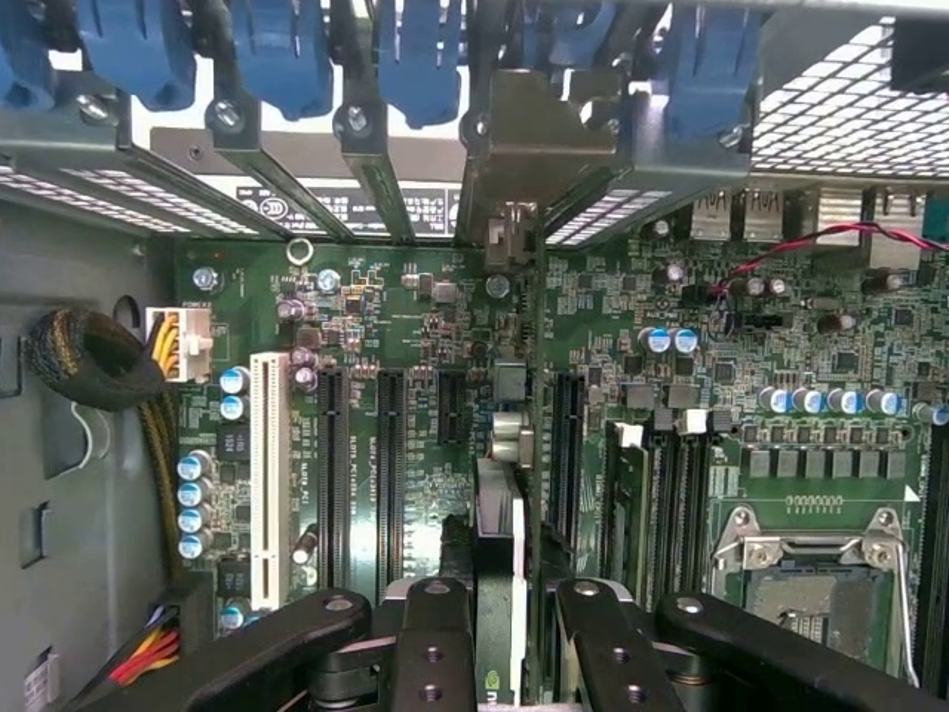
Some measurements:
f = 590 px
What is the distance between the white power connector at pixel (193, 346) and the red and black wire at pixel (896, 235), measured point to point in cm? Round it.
about 21 centimetres
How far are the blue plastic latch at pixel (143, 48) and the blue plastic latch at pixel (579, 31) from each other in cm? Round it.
about 6 centimetres
